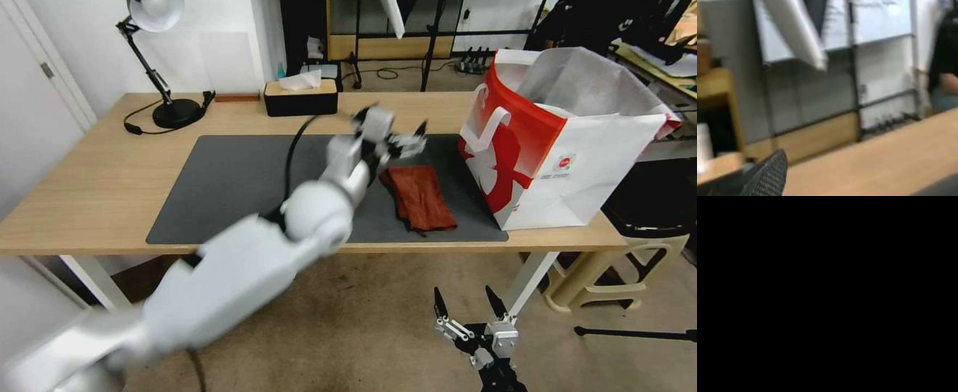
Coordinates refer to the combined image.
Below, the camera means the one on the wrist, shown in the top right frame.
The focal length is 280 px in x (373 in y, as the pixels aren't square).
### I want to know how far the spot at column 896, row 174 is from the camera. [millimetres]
508 mm or so.

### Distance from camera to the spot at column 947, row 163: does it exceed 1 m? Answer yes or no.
No.

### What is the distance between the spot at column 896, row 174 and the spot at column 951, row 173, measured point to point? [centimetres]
approx 10.2 cm

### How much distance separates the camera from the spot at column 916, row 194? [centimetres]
Around 43.9 cm.

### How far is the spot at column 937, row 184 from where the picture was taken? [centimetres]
About 44.7 cm from the camera.

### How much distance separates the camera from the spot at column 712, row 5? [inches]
Estimated at 86.6 in.

